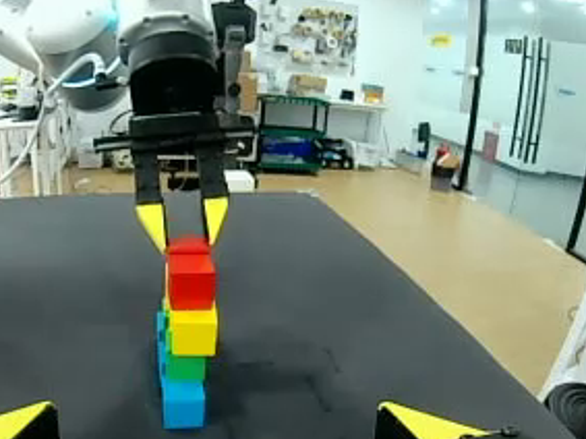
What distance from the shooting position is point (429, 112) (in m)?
5.040

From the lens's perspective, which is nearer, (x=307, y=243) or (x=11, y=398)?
(x=11, y=398)

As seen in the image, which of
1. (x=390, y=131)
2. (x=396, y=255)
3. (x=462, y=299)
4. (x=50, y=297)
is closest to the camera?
(x=50, y=297)

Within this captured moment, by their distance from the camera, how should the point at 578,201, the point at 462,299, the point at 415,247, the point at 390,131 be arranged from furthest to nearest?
the point at 390,131, the point at 578,201, the point at 415,247, the point at 462,299

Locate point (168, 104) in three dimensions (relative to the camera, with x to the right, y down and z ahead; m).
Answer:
(-0.097, -0.094, 0.333)

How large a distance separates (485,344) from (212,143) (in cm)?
187.3

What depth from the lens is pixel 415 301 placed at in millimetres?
535

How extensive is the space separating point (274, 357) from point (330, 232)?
0.356 meters

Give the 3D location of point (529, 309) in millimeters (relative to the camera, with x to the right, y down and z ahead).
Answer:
(1346, 470, 2175)

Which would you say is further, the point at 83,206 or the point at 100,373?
the point at 83,206

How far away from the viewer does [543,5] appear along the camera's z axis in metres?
3.235

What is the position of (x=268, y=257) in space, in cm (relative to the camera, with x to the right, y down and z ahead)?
(-3.4, 5.3, 60.6)

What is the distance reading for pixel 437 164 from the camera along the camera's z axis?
174.53 inches

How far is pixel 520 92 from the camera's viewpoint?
145.52 inches

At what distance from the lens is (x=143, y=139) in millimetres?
317

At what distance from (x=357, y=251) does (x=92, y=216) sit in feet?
1.425

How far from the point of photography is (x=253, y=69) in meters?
4.417

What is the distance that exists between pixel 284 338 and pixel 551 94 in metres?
3.958

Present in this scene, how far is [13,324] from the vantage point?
37.4 centimetres

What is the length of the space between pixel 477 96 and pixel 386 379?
4571 millimetres

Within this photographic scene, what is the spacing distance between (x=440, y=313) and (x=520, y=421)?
192mm

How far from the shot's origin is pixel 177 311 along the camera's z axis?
29.0 centimetres

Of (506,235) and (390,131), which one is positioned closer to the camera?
(506,235)
